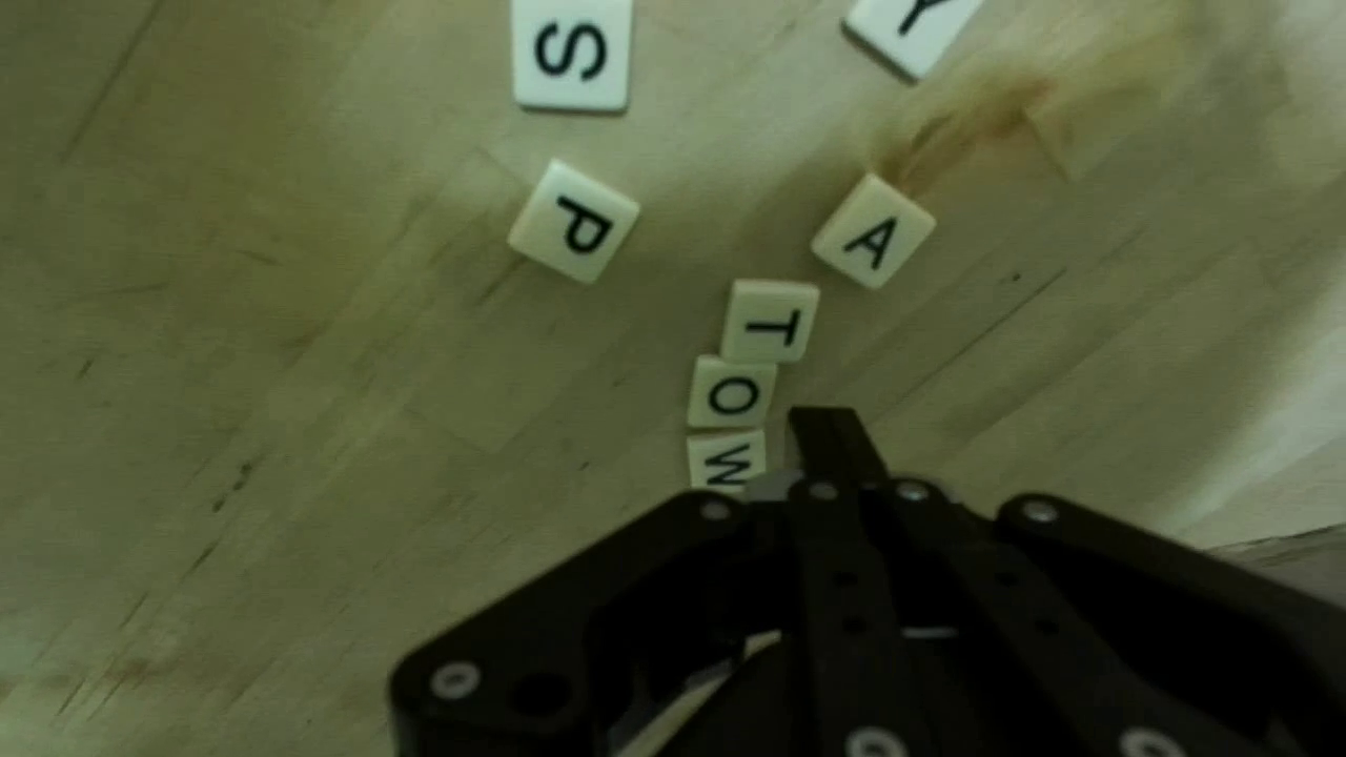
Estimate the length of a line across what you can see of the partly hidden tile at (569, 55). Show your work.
Physical size ≈ 1.9 cm
Endpoints: (512, 55), (629, 55)
Size in the image = 629 - 512 = 117 px
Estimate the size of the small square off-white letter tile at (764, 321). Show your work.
Physical size ≈ 2.0 cm
Endpoints: (725, 318), (812, 326)
Size in the image = √((812 - 725)² + (326 - 318)²) = 87 px
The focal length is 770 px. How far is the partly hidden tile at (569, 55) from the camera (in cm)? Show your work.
Distance = focal length · physical size / size in the image = 770 · 1.9 / 117 = 12.5 cm
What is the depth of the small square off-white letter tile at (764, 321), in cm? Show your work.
Distance = focal length · physical size / size in the image = 770 · 2.0 / 87 = 17.7 cm
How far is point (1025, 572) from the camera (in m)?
0.098
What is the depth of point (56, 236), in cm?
13.2
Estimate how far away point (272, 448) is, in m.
0.167
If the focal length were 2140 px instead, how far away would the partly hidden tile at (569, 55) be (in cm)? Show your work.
Distance = focal length · physical size / size in the image = 2140 · 1.9 / 117 = 34.8 cm
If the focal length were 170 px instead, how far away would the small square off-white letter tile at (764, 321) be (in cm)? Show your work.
Distance = focal length · physical size / size in the image = 170 · 2.0 / 87 = 3.9 cm
